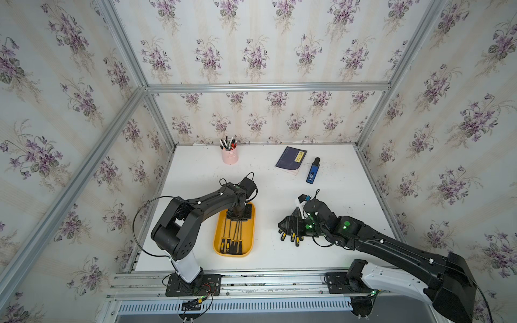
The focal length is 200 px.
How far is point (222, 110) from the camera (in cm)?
109.6
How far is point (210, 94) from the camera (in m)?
1.018
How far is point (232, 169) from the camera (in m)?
1.117
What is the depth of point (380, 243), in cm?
49.9
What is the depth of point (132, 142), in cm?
90.0
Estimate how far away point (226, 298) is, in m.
0.724
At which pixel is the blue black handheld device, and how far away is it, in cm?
(313, 172), 104.0 cm
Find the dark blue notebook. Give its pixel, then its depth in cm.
(290, 161), 113.1 cm
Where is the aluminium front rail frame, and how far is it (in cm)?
(273, 298), 72.9 cm
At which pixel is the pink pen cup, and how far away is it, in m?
(231, 157), 1.068 m
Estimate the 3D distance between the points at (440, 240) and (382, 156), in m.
0.466
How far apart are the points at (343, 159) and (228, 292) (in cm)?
91.4
